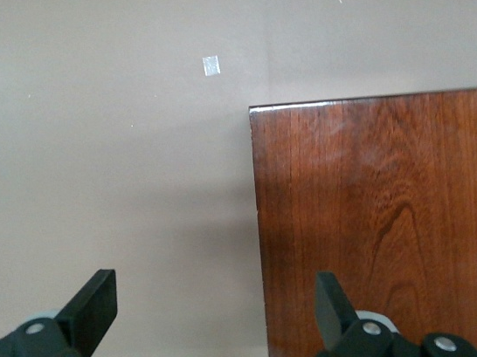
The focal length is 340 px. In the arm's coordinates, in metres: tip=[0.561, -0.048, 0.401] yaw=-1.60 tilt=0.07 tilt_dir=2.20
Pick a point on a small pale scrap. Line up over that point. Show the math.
Small pale scrap: at (210, 62)
Spot straight below the gripper: (244, 157)
Gap right in the image ≈ -0.052 m
Gap up in the image ≈ 0.157 m
Image right, in the arm's axes = (cos(yaw), sin(yaw)) = (cos(-1.60), sin(-1.60)) = (-0.029, -1.000)
Image up, in the arm's axes = (-sin(yaw), cos(yaw)) = (1.000, -0.029)
Move = gap right × image right + gap up × image up = -0.052 × (-0.029, -1.000) + 0.157 × (1.000, -0.029) = (0.159, 0.047) m
Goal = tip + move = (0.561, -0.048) + (0.159, 0.047) = (0.720, -0.001) m
Distance to move = √(0.159² + 0.047²) = 0.166 m
Lined up before moving (within 0.02 m)? 0.166 ≥ 0.02, so no
